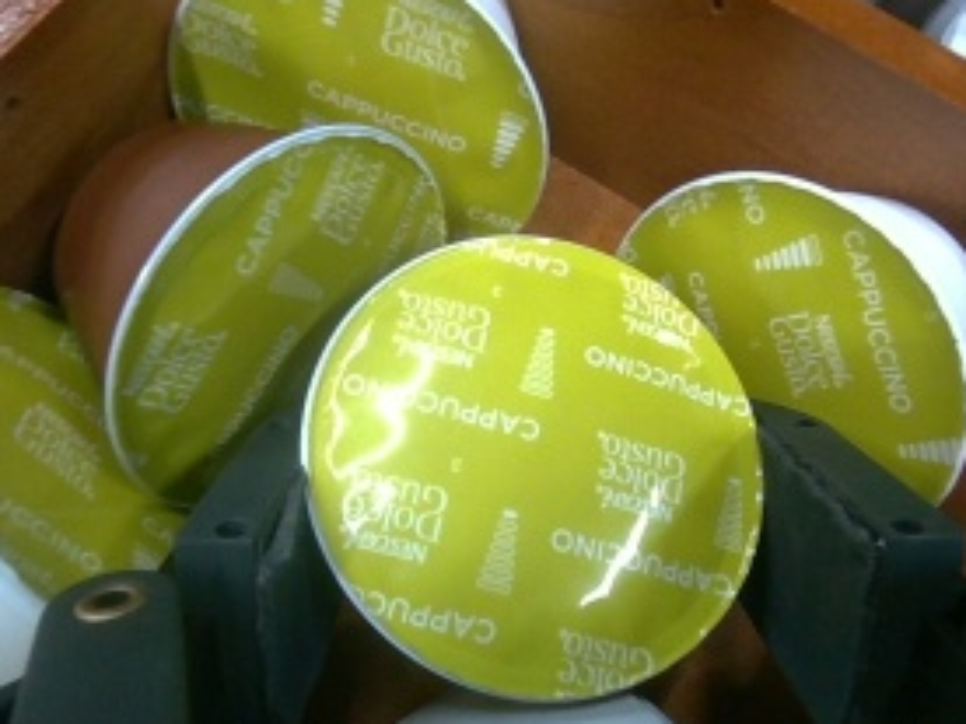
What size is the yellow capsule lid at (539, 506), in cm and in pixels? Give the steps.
Actual span ≈ 4.5 cm
Opposite edges: (497, 239), (570, 698)
Apparent span = sqrt((570 - 497)^2 + (698 - 239)^2) = 465 px
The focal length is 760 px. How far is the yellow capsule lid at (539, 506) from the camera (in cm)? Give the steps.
Distance from the camera = focal length * actual span / apparent span = 760 * 4.5 / 465 = 7.4 cm
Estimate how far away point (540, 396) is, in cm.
7.4
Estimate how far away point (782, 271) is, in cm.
9.4
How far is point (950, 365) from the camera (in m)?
0.084
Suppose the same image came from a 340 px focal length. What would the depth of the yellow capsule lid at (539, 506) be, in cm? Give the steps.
Distance from the camera = focal length * actual span / apparent span = 340 * 4.5 / 465 = 3.3 cm
